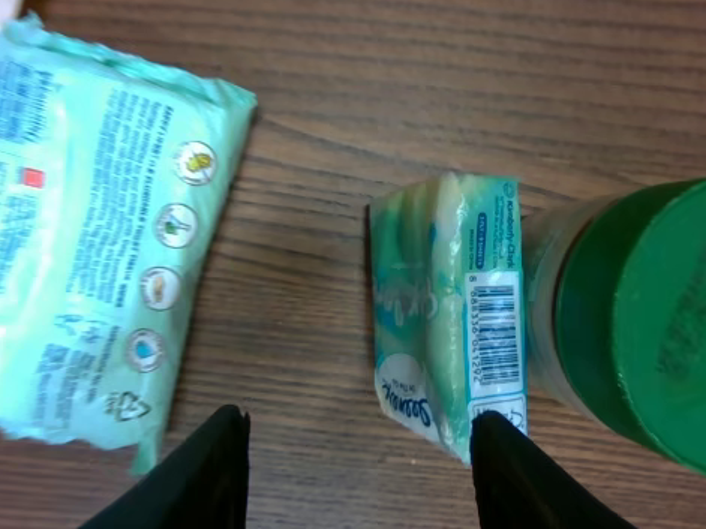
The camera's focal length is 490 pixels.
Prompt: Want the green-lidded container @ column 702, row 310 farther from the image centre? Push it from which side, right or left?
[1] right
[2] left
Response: [2]

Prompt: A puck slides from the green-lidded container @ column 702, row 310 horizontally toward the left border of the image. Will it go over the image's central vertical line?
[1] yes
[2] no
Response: [1]

